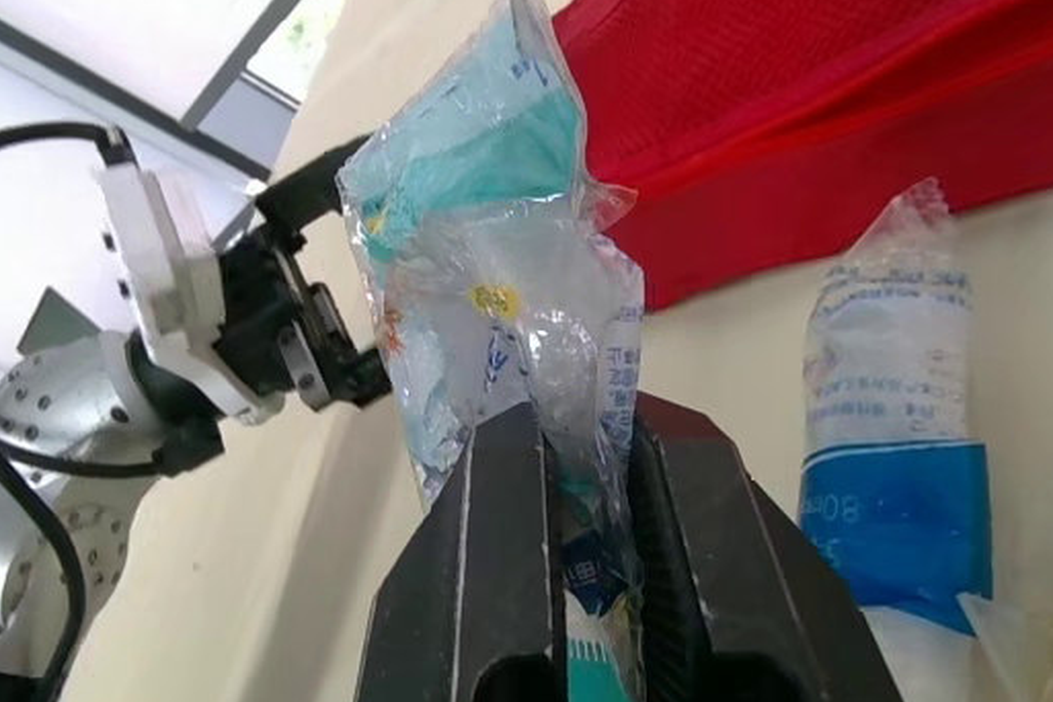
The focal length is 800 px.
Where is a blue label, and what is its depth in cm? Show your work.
Position in the image: (895, 514)
Opposite edges: (895, 444), (895, 606)
Span in pixels = 606 - 444 = 162 px
Physical span ≈ 3.2 cm
Distance from the camera = focal length · physical span / span in pixels = 800 · 3.2 / 162 = 15.8 cm
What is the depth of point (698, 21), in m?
0.27
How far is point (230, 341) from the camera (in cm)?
27.0
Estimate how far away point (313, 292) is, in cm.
28.8
